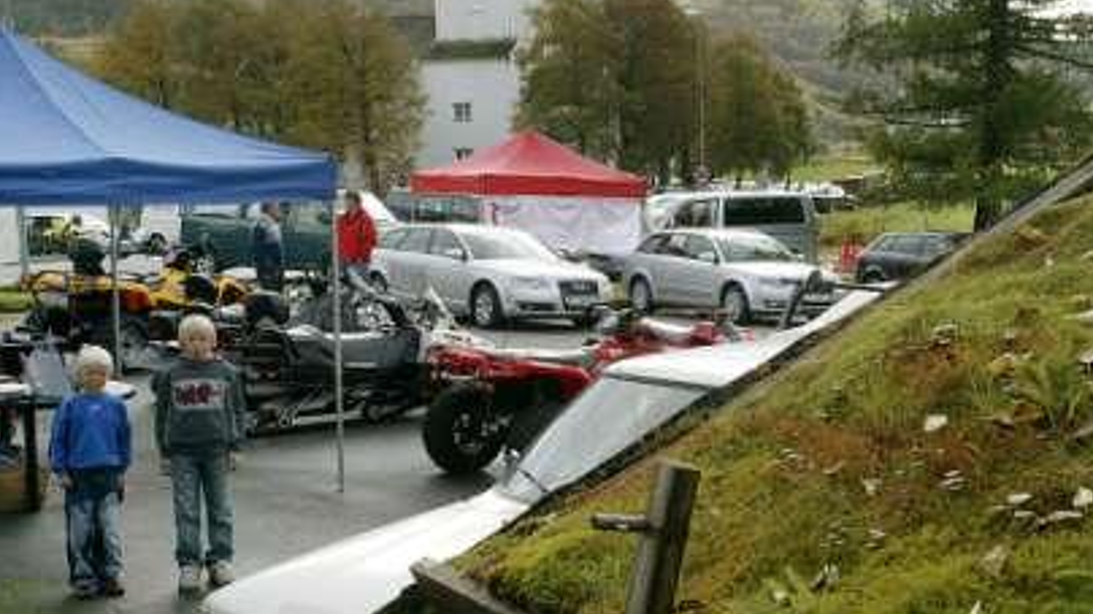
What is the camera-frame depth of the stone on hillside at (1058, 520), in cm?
239.5
